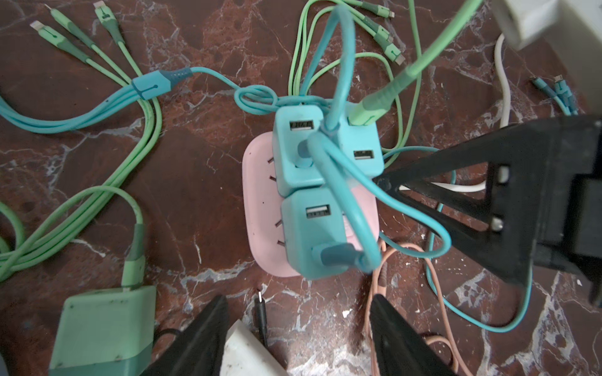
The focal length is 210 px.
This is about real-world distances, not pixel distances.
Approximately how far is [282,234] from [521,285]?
12.1 centimetres

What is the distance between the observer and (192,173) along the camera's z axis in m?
0.167

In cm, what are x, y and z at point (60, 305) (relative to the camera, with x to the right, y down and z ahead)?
(-15.6, 7.2, 13.7)

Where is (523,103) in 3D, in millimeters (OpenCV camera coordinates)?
(275, -96, 259)

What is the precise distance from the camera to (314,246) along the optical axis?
0.326 ft

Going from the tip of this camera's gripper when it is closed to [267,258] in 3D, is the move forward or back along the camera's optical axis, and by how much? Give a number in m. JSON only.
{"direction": "forward", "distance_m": 0.045}

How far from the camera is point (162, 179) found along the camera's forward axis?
0.161 metres

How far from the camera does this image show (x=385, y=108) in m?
0.098

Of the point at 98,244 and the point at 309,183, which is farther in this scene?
the point at 98,244

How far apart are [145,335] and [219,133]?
0.456 ft

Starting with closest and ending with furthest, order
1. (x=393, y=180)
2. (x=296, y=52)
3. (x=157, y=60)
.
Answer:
(x=393, y=180), (x=157, y=60), (x=296, y=52)

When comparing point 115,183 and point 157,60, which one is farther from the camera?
point 157,60

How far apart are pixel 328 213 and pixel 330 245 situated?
0.016 metres

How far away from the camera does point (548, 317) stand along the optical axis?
21.4 cm

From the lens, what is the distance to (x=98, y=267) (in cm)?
14.4

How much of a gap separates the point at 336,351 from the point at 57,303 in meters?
0.196

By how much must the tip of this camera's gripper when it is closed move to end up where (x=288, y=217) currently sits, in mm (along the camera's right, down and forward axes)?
(-5, -36, 15)

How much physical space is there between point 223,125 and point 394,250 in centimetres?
17.9

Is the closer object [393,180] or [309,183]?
[309,183]

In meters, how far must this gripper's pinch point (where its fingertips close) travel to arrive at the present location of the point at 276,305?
0.079

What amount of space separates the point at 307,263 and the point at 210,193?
0.105 m

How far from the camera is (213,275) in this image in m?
0.158

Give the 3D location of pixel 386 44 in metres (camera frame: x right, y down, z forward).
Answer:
(0.091, -0.140, 0.220)

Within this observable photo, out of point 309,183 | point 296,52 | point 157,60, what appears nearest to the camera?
point 309,183

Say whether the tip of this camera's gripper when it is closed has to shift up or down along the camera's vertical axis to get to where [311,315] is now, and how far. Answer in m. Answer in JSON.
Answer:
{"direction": "down", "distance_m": 0.044}

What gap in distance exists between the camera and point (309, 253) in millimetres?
99

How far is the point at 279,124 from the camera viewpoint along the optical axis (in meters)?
0.107
